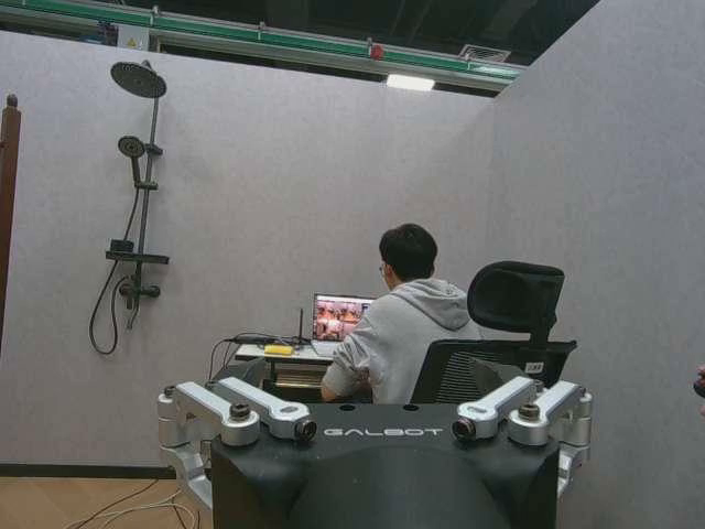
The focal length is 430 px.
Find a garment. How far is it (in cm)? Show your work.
Position in the image: (424, 311)
Endpoints: (341, 396), (460, 290)
Span in pixels = √((460 - 341)² + (396 - 290)²) = 159 px
True span ≈ 48.2 cm
Distance from the camera = focal length × true span / span in pixels = 430 × 48.2 / 159 = 130.4 cm
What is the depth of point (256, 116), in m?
2.245
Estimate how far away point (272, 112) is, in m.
2.257
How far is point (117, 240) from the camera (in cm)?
202.7
